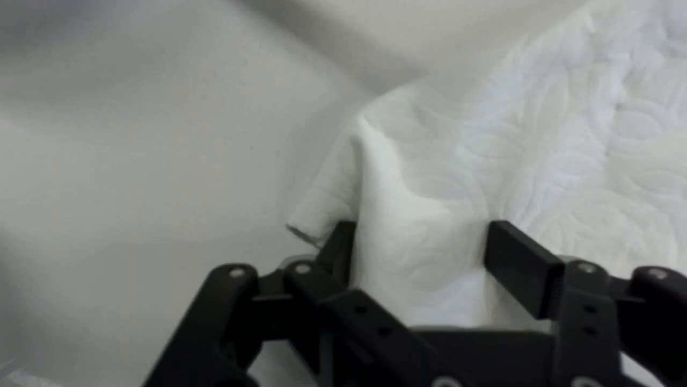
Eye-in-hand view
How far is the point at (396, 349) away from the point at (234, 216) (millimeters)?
About 100 millimeters

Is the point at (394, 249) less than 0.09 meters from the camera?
Nope

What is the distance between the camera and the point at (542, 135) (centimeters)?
About 15.9 centimeters

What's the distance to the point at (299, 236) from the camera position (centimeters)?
About 16.2 centimeters

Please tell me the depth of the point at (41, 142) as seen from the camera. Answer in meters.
About 0.152 meters

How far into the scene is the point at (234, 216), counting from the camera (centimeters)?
About 16.0 centimeters

